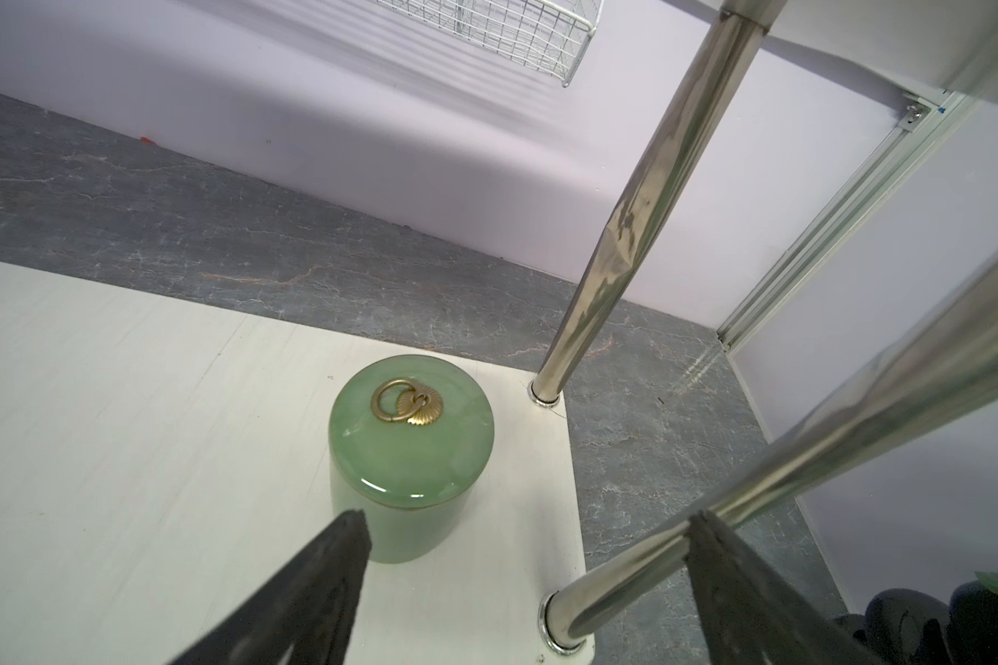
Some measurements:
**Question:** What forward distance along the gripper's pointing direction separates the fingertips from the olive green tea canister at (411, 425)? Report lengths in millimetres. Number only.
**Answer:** 75

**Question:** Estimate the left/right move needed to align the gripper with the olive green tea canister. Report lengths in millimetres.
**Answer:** 54 left

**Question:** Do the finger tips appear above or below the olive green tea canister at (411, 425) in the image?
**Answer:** below

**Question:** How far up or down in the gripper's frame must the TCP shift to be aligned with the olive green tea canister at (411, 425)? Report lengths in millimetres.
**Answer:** 31 down

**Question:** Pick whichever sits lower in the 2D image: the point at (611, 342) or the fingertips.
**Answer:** the fingertips

